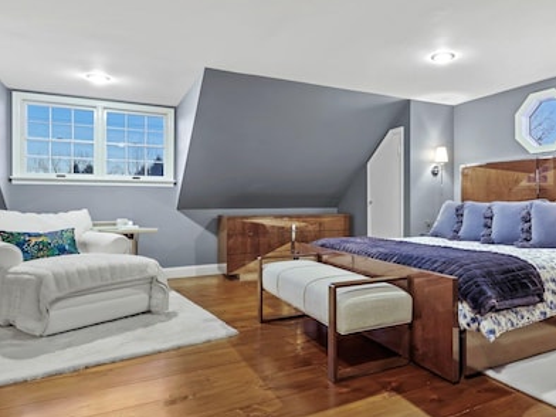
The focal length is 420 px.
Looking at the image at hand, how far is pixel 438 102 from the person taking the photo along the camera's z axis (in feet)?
16.4

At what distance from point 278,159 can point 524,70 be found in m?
2.93

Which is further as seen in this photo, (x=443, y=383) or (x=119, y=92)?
(x=119, y=92)

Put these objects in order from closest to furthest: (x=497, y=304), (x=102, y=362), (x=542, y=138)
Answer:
(x=497, y=304) < (x=102, y=362) < (x=542, y=138)

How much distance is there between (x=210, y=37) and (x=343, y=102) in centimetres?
197

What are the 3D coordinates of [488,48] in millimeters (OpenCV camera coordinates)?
(1718, -1300, 3207)

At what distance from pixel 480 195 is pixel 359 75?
1.96 metres

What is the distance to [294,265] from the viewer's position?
10.5 ft

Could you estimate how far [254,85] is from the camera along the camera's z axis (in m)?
4.35

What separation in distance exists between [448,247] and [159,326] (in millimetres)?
2247

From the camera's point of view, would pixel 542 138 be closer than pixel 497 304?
No

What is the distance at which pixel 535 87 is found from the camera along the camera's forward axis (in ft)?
13.1

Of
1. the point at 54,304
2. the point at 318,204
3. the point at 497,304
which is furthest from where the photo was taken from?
the point at 318,204

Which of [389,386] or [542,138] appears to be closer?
[389,386]

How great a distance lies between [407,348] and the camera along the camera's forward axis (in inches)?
97.0

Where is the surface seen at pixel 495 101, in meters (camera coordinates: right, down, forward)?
(2.49, -1.22, 4.48)

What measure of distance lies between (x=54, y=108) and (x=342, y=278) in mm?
4218

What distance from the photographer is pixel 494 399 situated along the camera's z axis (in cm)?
193

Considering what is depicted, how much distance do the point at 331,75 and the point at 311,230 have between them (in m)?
2.27

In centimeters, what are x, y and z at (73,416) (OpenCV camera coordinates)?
(-90, 93, 208)

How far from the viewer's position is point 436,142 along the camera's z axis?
5027 millimetres

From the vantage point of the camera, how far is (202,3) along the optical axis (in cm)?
275

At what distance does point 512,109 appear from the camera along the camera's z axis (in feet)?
13.9
